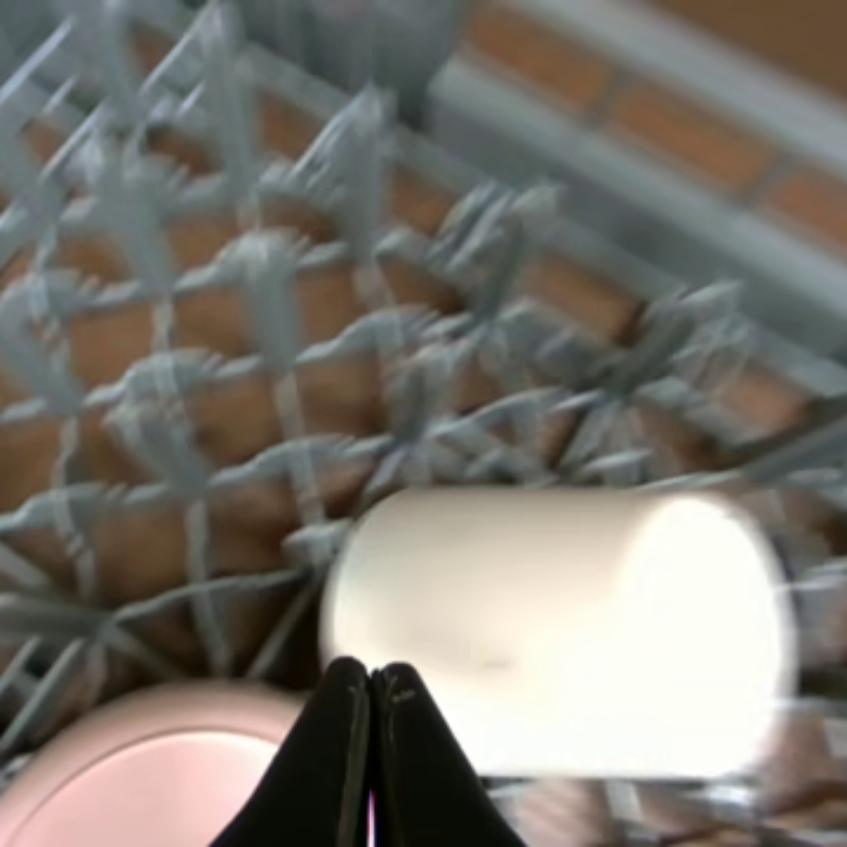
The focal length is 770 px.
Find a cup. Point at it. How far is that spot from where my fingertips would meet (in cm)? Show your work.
Where the fingertips would meet: pixel (366, 696), depth ≈ 9.5 cm
Cup: pixel (577, 608), depth ≈ 15.3 cm
Ahead = object depth − fingertip depth = 15.3 − 9.5 = 5.8 cm
Right of the fingertips ≈ 4.2 cm
Down from the fingertips ≈ 0.3 cm
Straight-line distance = √(ahead² + right² + down²) = √(5.8² + 4.2² + 0.3²) = 7.2 cm
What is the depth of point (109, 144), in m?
0.29
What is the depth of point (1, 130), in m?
0.28
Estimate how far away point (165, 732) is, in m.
0.16
